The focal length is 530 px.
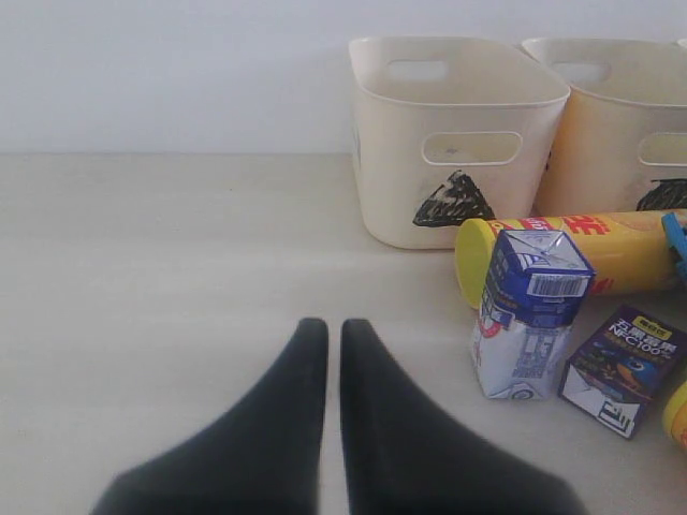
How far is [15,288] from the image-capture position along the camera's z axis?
0.45m

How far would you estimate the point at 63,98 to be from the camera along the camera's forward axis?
0.64m

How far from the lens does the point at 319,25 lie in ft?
2.00

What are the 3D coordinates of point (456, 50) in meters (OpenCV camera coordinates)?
(0.136, -0.214, 0.624)

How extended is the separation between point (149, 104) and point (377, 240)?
1.114ft

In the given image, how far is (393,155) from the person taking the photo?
44.9cm

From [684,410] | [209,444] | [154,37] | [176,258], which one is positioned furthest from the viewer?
[154,37]

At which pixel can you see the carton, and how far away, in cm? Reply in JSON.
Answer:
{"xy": [529, 311], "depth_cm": 30.8}

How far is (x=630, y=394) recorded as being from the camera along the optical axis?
321 mm

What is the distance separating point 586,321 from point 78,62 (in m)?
0.60

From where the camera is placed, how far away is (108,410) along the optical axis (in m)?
0.35

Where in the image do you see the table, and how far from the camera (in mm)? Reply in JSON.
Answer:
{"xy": [161, 279], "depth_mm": 463}

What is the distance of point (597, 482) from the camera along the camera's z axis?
0.31m

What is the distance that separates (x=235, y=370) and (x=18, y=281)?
225 millimetres

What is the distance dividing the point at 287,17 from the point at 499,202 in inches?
12.71

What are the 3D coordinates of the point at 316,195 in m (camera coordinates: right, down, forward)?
(-0.028, -0.042, 0.594)

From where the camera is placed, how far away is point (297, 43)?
0.62m

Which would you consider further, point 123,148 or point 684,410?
point 123,148
